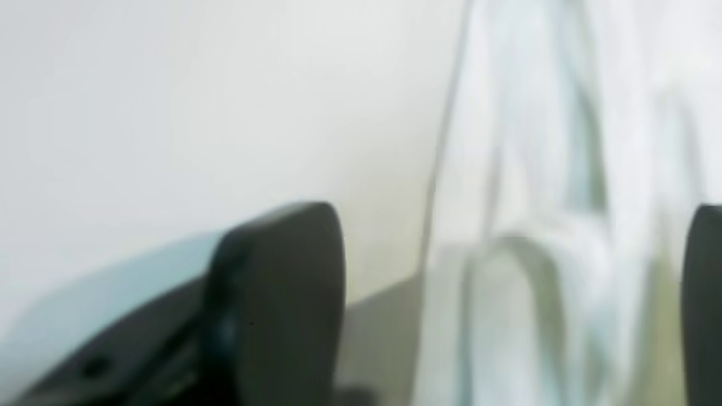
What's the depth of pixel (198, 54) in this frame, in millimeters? Around 133mm.
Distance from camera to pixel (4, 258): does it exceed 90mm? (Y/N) Y
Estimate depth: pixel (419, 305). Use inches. Around 5.7in.
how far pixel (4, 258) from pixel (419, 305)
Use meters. approx 0.065m
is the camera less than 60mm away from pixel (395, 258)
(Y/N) N
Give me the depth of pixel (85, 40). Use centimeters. Estimated at 12.7cm.
